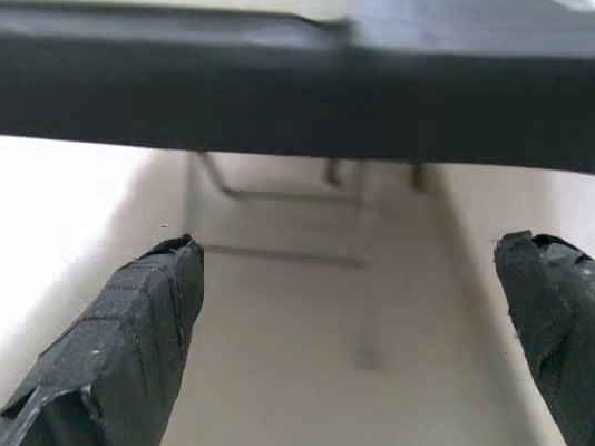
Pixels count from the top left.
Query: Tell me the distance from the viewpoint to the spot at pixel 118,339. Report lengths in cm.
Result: approx. 6.9cm
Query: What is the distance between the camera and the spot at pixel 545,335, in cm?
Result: approx. 8.1cm
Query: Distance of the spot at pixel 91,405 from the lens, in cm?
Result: approx. 6.2cm
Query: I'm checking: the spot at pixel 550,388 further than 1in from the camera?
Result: yes
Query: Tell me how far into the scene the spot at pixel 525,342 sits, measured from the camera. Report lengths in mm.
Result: approx. 88mm
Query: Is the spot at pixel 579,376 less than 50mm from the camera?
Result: no
